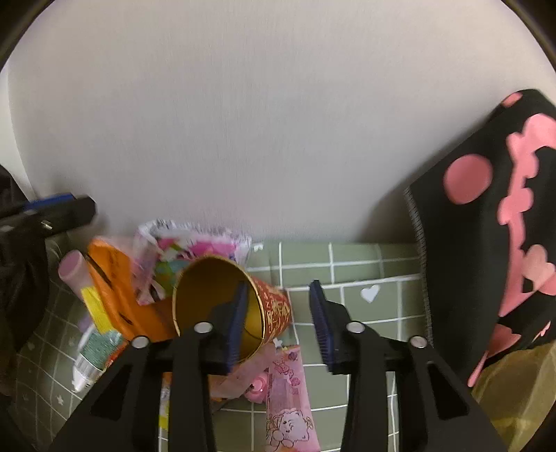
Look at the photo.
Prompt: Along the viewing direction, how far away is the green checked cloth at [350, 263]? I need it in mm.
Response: 200 mm

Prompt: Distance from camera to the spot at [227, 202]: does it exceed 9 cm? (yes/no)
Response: yes

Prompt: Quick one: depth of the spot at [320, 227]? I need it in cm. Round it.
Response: 19 cm

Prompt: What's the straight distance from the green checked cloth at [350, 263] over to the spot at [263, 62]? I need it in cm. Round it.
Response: 18 cm

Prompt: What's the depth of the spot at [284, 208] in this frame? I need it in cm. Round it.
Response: 18 cm

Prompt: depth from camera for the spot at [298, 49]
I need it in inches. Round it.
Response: 4 in

